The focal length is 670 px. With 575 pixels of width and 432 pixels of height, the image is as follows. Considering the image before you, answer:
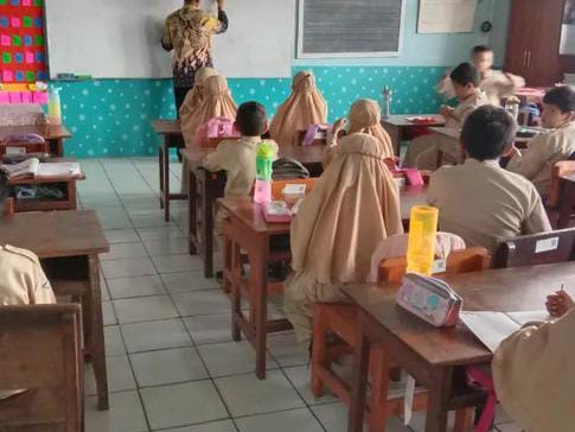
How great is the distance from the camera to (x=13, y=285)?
1807mm

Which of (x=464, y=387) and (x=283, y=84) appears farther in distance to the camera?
(x=283, y=84)

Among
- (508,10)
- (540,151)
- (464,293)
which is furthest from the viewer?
(508,10)

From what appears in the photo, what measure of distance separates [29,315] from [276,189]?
5.41ft

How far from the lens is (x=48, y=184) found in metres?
3.56

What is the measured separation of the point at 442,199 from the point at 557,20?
18.8 ft

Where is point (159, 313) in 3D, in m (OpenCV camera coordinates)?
(-0.67, 0.51, 3.47)

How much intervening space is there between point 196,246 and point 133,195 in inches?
65.4

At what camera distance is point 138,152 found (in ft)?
23.8

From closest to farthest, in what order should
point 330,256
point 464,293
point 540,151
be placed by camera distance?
point 464,293
point 330,256
point 540,151

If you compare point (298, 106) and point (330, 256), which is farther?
point (298, 106)

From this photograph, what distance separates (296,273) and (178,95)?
441cm

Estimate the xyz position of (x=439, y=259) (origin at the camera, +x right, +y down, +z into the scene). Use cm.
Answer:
(48, 14, 216)

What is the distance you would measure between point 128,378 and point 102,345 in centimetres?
37

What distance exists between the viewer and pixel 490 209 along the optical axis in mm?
2571

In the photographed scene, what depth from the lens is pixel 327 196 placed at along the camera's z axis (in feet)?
8.28

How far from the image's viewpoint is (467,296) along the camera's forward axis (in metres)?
1.99

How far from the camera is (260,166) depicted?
3.02 meters

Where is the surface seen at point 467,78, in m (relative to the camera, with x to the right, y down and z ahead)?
(1.31, -1.00, 5.00)

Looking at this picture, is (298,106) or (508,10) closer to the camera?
(298,106)

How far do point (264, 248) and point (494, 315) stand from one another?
1127mm

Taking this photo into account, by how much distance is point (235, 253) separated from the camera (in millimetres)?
3300

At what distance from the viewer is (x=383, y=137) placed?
4.22 meters
